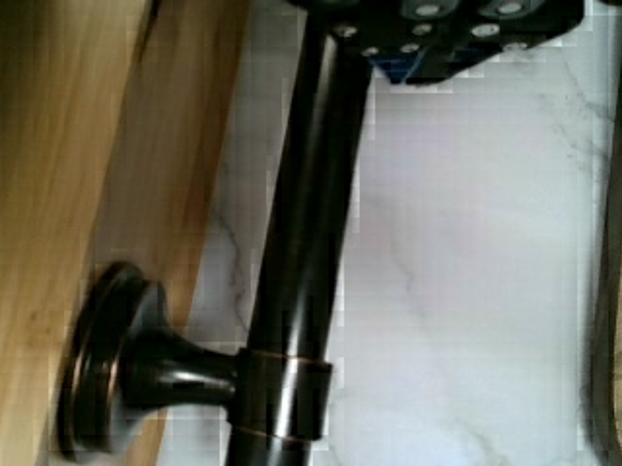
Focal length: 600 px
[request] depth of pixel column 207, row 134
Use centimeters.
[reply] 21.3 cm
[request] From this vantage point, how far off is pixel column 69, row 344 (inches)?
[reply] 4.7 in
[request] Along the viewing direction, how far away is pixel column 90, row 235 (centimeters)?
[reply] 11.7 cm
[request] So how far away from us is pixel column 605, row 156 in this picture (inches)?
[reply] 10.0 in
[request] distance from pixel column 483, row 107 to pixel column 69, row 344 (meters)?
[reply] 0.199 m
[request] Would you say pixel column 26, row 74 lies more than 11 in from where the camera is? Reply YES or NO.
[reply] NO
